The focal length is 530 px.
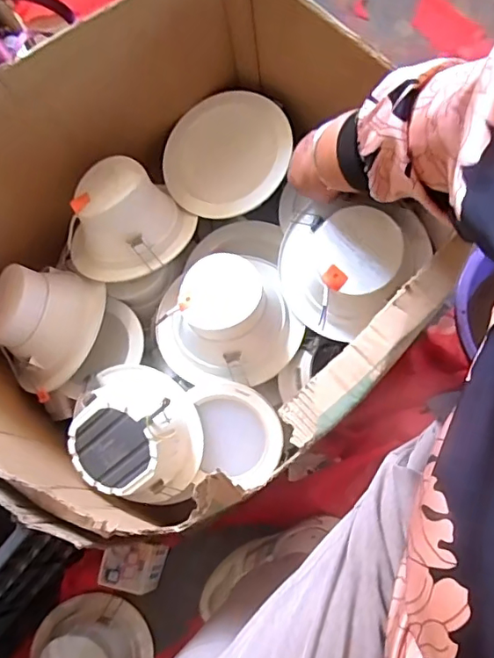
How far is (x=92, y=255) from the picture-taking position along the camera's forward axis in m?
0.696

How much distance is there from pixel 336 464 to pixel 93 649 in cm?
40.5

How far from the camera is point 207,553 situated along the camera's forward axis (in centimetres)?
77.6

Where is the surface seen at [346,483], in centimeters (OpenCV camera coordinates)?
(14.1, 22.0, 71.1)

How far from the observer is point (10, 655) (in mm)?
764

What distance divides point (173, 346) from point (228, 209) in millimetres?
195

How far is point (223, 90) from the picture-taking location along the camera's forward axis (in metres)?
0.742

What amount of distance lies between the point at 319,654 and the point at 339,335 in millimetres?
387

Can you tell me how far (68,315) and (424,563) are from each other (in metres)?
0.560

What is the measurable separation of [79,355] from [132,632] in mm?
403

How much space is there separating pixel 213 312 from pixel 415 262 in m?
0.248

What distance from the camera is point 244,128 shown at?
2.392 ft

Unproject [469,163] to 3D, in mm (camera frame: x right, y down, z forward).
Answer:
(129, -94, 305)

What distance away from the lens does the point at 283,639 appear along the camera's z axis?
35.0 cm

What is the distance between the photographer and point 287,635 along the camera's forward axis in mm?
351

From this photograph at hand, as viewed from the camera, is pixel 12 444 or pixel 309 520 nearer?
pixel 12 444

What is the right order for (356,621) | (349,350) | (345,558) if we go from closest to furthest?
(356,621), (345,558), (349,350)

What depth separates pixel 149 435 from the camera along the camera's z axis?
586 mm

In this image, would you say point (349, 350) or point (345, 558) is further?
point (349, 350)

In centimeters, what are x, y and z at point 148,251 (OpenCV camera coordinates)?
(-11.7, -9.0, 67.1)

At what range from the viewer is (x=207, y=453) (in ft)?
2.109

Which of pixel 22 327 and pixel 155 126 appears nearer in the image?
pixel 22 327

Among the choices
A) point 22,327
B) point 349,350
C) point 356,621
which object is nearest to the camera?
point 356,621
